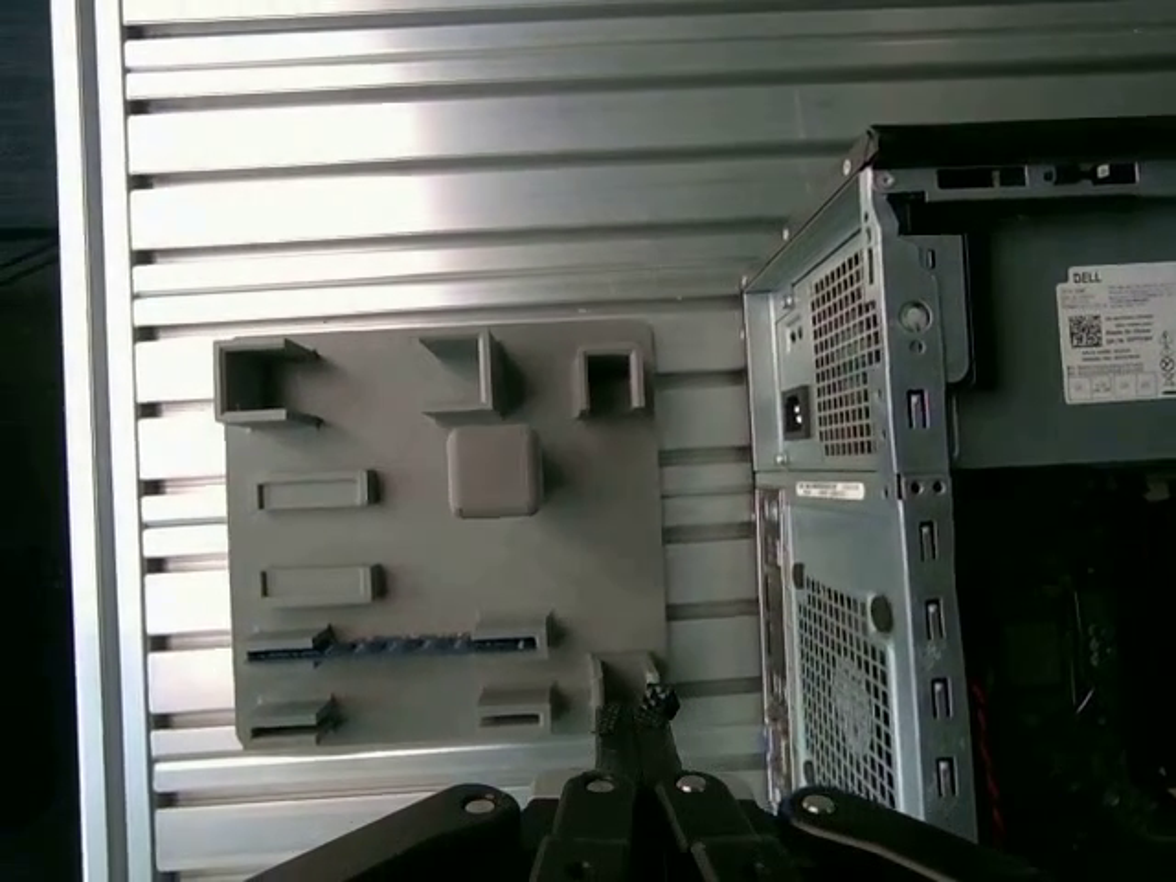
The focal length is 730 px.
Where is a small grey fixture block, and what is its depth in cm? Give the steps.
Location: (497, 463)
Endpoints: (449, 471), (541, 471)
Apparent size = 541 − 449 = 92 px
Actual size ≈ 2.9 cm
Distance from the camera = focal length × actual size ÷ apparent size = 730 × 2.9 ÷ 92 = 23.0 cm
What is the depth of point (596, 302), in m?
0.378
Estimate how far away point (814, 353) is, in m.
0.312
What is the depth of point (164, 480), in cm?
37.6
